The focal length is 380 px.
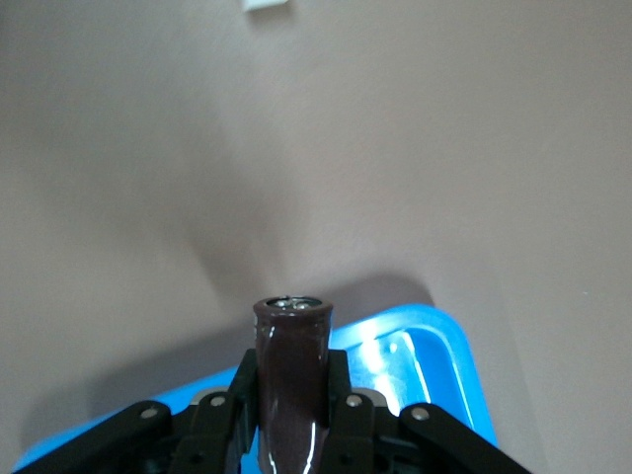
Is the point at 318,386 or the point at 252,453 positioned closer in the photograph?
the point at 318,386

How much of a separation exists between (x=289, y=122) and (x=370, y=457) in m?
0.176

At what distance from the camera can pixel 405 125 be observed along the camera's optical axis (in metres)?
0.224

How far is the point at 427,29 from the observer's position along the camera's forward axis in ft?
0.713

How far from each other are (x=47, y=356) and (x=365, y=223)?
201mm

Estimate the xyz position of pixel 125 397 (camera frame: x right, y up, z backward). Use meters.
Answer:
(-0.116, -0.094, -0.229)

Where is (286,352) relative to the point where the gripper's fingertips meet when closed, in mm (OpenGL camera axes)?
(-1, 24, 32)

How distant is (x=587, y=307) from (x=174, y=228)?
0.899 feet

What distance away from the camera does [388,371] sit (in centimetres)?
24.6

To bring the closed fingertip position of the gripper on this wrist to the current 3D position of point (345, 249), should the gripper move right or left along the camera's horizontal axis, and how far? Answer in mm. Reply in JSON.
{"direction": "right", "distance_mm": 26}

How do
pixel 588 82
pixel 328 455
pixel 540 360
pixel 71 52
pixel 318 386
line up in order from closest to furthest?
pixel 328 455 → pixel 318 386 → pixel 71 52 → pixel 588 82 → pixel 540 360

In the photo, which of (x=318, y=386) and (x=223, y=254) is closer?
(x=318, y=386)

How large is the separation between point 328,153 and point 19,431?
0.244 meters

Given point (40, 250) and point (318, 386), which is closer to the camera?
point (318, 386)

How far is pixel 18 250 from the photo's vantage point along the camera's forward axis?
20.8cm

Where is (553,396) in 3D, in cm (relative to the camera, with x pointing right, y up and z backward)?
(16.5, -11.0, -26.7)

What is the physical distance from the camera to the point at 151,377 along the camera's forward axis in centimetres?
22.9

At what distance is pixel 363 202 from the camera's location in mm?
228

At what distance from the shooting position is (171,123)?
8.18 inches

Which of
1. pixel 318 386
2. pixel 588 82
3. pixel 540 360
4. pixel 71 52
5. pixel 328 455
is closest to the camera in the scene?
pixel 328 455

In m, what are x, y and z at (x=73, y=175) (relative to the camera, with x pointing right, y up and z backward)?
(-0.133, 0.036, -0.206)

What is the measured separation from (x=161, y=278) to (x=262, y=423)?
0.118 metres

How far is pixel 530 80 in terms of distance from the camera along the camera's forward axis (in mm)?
230

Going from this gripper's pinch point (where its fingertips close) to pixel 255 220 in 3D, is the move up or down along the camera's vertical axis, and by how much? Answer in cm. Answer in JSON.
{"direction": "up", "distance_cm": 7.4}

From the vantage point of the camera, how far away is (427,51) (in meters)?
0.219

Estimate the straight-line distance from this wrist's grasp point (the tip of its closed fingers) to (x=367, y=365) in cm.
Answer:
9.0

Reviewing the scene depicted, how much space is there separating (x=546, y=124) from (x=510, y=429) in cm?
20.7
